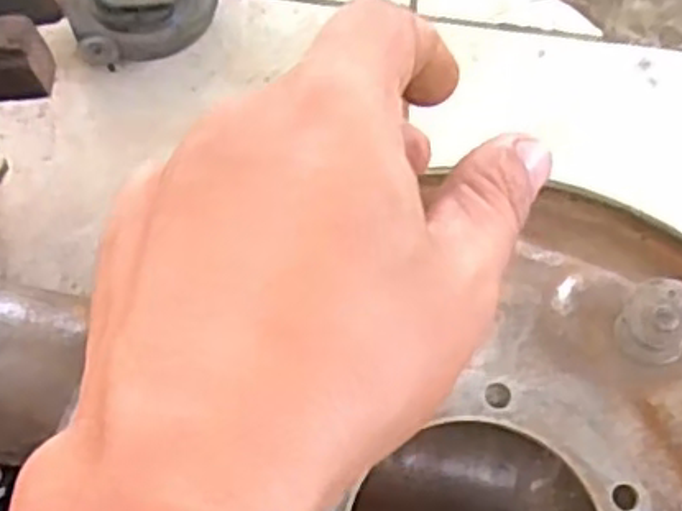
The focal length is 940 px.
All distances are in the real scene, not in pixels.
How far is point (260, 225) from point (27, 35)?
431 millimetres

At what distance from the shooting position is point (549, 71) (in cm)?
85.9

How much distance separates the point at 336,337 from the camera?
0.561 ft

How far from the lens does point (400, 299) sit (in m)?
0.180

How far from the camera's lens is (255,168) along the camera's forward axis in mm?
184

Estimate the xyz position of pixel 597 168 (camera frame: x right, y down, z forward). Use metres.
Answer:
(0.222, -0.074, 0.839)

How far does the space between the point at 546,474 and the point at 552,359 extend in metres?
0.048

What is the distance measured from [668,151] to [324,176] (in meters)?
0.729

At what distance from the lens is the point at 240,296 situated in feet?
0.562

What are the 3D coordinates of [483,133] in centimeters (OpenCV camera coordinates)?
(12.0, -10.1, 81.0)

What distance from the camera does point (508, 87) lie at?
2.776 feet

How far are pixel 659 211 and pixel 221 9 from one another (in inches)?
16.65

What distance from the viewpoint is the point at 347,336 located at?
0.172 metres

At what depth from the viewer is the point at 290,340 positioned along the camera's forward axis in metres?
0.169

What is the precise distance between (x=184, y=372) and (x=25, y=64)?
17.55 inches

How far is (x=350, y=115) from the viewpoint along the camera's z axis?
18.9 cm

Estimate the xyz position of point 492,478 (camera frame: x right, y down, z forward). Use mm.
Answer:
(60, 89, 372)

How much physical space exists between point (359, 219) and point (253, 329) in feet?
0.102
